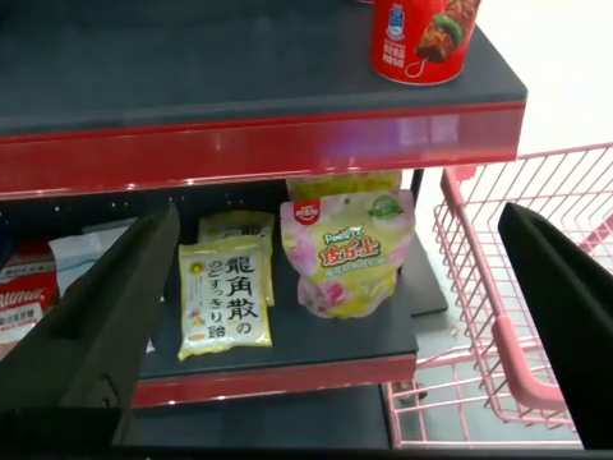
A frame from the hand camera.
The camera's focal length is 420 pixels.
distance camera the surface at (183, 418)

I'd estimate 93.3 centimeters.

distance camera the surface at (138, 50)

I'd estimate 32.2 centimeters.

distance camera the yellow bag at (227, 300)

I'd estimate 65.0 centimeters.

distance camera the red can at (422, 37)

I'd estimate 26.7 centimeters.

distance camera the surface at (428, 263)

I'd estimate 123.7 centimeters.

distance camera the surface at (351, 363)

I'd estimate 64.6 centimeters.

